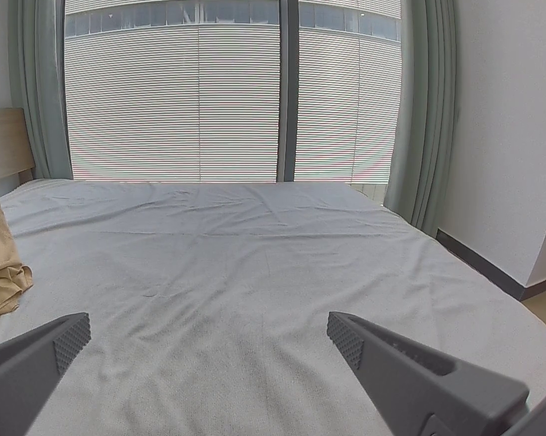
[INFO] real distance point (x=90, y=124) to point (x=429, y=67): 2.13 meters
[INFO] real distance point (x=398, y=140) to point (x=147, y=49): 1.62 meters
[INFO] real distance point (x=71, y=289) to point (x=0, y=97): 1.43 meters
